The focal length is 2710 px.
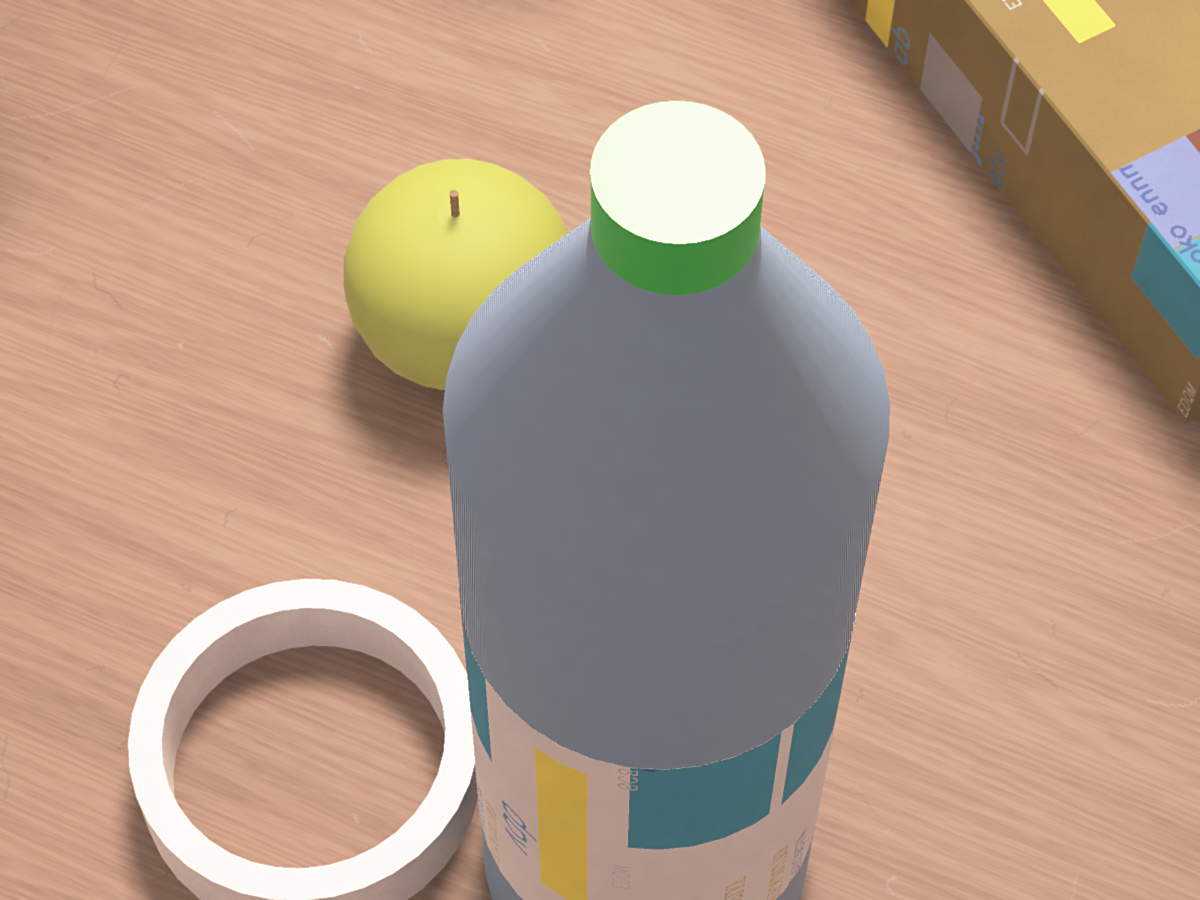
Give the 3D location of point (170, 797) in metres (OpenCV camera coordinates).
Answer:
(-0.113, 0.092, 0.715)

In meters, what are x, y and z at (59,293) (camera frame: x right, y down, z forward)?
(-0.164, -0.048, 0.823)

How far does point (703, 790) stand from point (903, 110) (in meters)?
0.332

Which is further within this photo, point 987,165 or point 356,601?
point 987,165

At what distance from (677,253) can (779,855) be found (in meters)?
0.238

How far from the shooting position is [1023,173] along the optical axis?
2.696 feet

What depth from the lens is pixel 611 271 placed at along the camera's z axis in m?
0.473

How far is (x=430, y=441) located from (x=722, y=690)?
0.872 ft

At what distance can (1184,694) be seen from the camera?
757 mm

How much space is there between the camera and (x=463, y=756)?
721 mm

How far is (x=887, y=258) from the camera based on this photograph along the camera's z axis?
0.830 meters

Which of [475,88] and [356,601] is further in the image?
[475,88]

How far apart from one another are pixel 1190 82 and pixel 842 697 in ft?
0.681

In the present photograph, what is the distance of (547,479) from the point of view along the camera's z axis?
50.4cm

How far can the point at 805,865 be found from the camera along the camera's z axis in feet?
2.307

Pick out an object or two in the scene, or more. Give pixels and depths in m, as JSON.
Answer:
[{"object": "bottle", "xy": [660, 531], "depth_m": 0.502}]

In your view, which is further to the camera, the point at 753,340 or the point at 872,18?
the point at 872,18

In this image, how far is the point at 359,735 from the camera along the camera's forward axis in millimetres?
750
